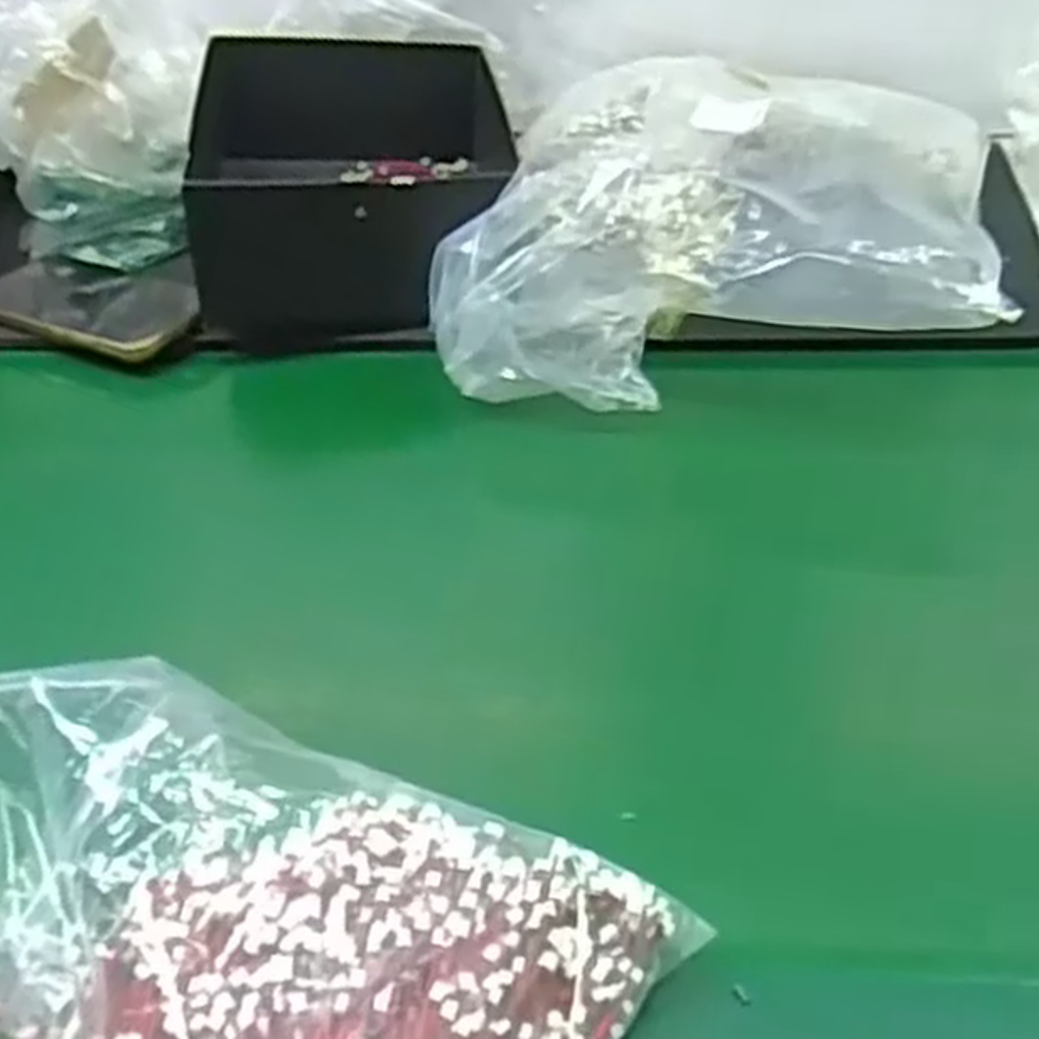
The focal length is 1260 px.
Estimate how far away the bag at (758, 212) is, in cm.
72.6
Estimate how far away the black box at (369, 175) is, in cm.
80.3
